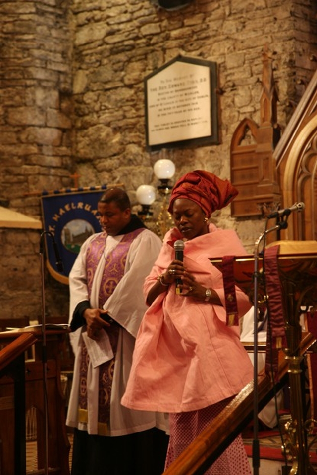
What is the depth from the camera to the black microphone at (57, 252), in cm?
460.2
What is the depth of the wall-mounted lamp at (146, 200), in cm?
845.3
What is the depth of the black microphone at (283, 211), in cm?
294.3
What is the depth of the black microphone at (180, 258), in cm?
321.9
